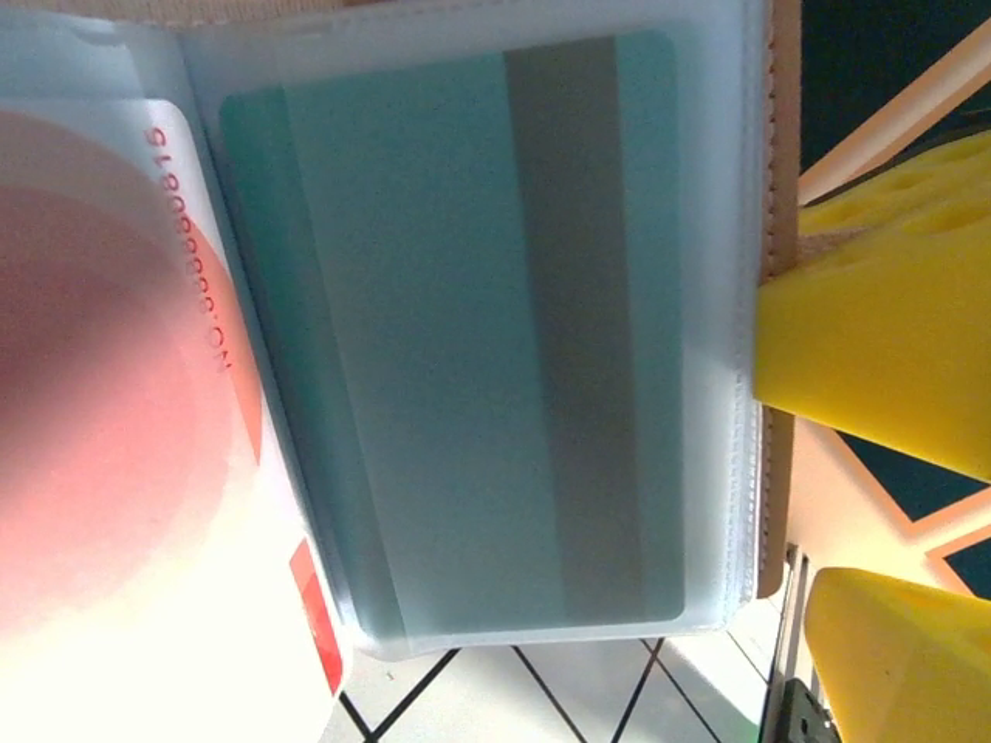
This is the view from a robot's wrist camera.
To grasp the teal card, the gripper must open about 2in.
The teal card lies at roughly 3in from the camera.
